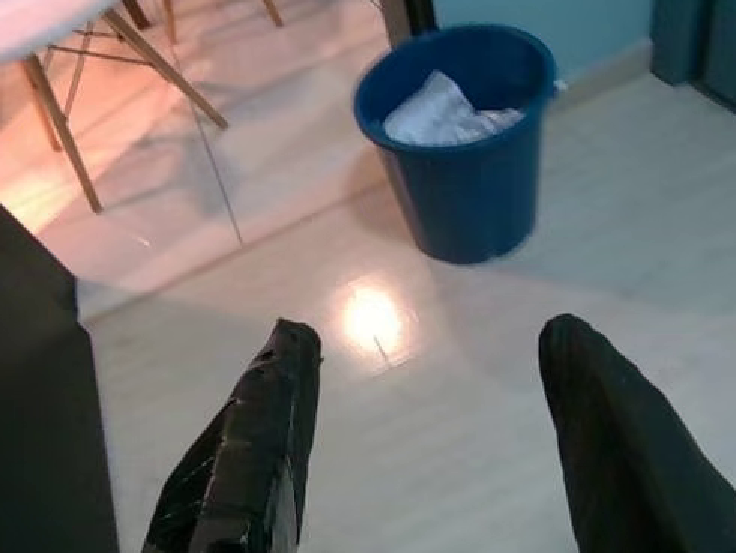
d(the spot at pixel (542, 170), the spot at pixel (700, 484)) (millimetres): 1103
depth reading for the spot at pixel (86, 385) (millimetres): 1019
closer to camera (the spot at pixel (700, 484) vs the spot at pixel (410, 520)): spot at pixel (700, 484)
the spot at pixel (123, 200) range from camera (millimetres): 1385
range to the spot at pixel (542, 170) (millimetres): 1112
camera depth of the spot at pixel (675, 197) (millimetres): 995
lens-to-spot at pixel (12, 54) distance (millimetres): 1096
